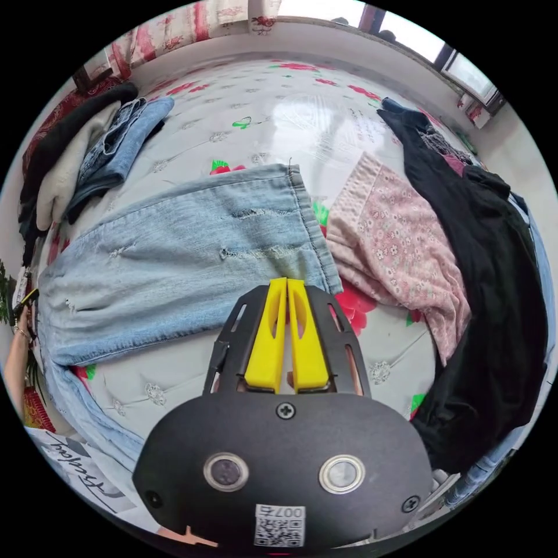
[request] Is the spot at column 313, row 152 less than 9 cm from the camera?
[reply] no
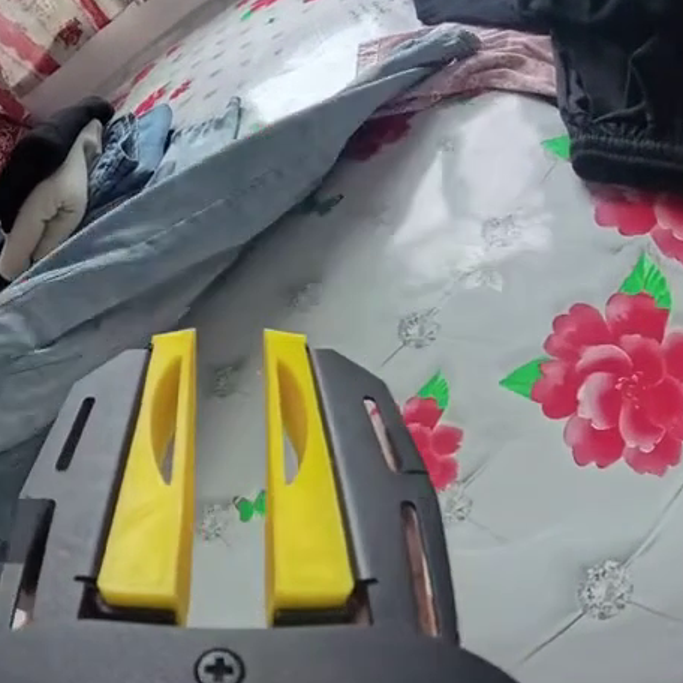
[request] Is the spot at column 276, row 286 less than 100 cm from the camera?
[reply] yes
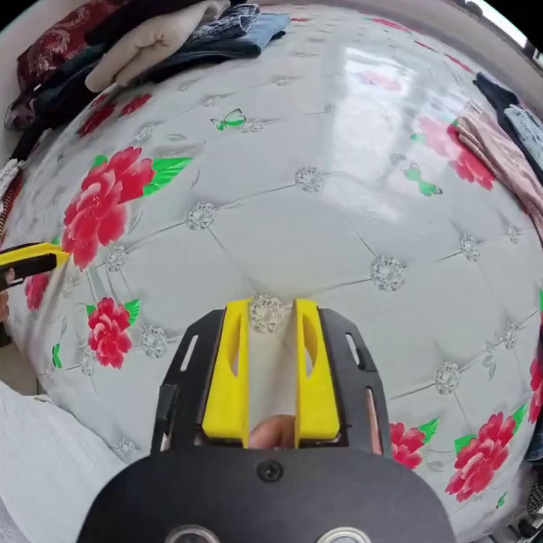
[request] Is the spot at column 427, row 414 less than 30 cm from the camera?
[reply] yes
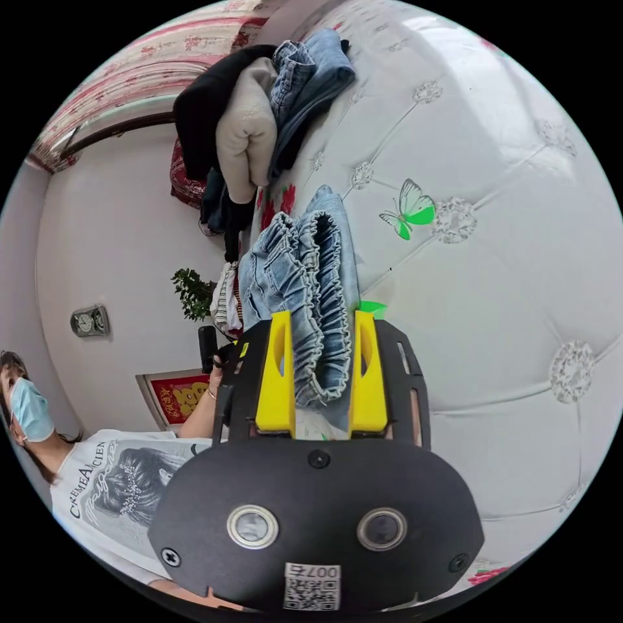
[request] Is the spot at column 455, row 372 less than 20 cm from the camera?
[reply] yes
